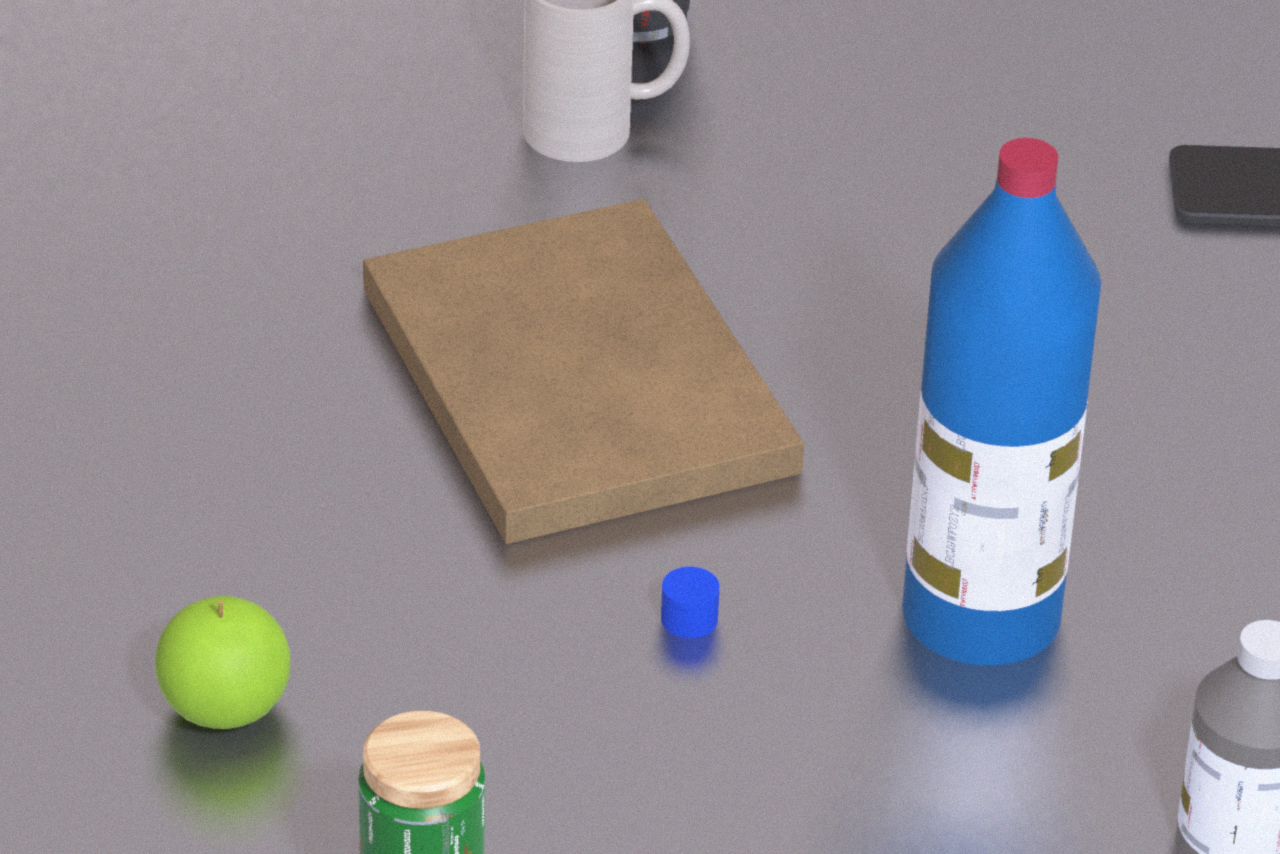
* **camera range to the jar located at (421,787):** 2.15m
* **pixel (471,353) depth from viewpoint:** 2.56m
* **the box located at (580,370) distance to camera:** 2.55m
